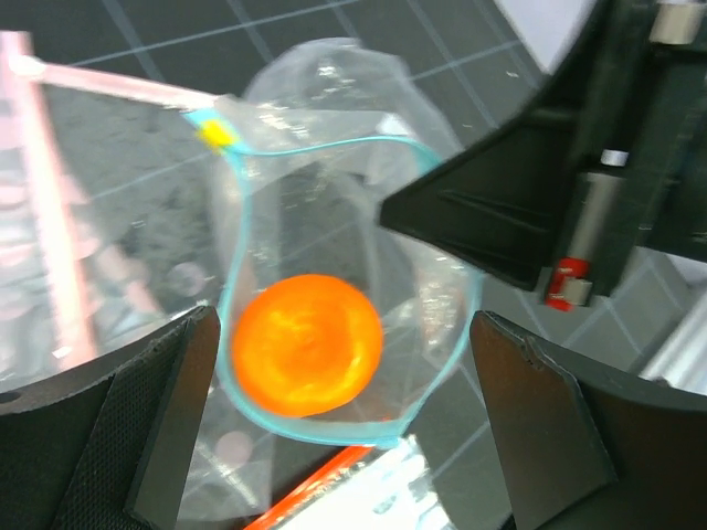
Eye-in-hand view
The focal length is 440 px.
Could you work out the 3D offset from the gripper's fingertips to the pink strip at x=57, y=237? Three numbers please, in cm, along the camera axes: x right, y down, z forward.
(-18.7, -3.7, 12.7)
